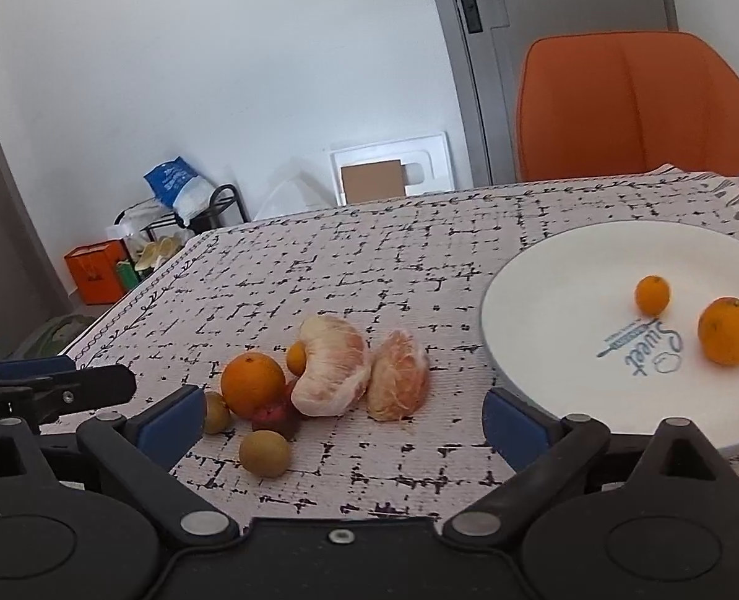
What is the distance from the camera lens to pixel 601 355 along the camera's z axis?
0.798 ft

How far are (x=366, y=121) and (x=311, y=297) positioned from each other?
147.2 cm

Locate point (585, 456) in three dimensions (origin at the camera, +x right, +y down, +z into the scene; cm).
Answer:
(4.0, 2.9, 7.6)

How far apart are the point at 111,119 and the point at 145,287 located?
1.908 m

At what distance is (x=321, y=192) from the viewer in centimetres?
187.0

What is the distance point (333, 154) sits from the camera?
177.3cm

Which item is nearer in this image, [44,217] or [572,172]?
[572,172]

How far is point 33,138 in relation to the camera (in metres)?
2.026

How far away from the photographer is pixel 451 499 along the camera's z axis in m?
0.197

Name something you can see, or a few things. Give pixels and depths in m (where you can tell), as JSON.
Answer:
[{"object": "white plate", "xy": [540, 304], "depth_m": 0.278}, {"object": "small orange", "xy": [296, 357]}]

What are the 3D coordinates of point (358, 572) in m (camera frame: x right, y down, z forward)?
(-0.001, 0.034, 0.050)

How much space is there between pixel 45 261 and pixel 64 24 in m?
1.393

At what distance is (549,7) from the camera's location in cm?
127.6

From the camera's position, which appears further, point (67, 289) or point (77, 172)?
point (67, 289)

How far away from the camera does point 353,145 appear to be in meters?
1.745

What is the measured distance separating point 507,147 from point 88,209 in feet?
7.143

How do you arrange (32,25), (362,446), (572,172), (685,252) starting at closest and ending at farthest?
(362,446) < (685,252) < (572,172) < (32,25)

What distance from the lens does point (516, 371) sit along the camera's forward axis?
8.53 inches
